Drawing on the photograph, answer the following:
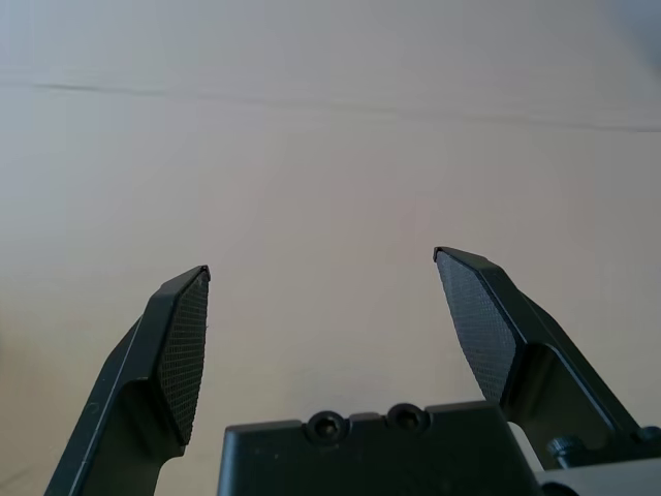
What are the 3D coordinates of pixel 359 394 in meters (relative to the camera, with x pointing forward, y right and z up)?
(0.215, 0.019, -0.077)

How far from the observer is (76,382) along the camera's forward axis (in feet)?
0.693

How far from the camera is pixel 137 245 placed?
0.271 m

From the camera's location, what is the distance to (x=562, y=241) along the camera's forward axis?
0.292 meters

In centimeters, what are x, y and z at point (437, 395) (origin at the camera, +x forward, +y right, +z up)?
(21.7, 6.1, -7.9)

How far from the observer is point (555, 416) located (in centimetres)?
8.1

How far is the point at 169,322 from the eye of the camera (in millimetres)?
94

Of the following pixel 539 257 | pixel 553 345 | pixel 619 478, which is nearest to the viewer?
pixel 619 478

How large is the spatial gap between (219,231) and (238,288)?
50mm

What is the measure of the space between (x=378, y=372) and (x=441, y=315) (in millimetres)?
56

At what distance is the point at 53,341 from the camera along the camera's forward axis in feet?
0.740

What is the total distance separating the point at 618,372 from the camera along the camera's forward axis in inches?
9.08

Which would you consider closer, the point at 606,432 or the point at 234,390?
the point at 606,432

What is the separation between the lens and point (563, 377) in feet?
0.257

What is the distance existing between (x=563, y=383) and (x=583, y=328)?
0.672 ft

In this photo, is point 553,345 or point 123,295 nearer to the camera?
point 553,345

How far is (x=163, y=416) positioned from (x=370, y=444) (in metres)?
0.049

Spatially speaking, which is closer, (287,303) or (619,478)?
(619,478)

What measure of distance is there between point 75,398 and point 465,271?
20.3cm

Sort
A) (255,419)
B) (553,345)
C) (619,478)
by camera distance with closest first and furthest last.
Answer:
(619,478), (553,345), (255,419)

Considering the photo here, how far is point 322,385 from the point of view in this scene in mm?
217

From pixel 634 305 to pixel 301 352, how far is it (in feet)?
0.714

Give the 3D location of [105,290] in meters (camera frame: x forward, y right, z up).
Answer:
(0.248, -0.134, -0.026)
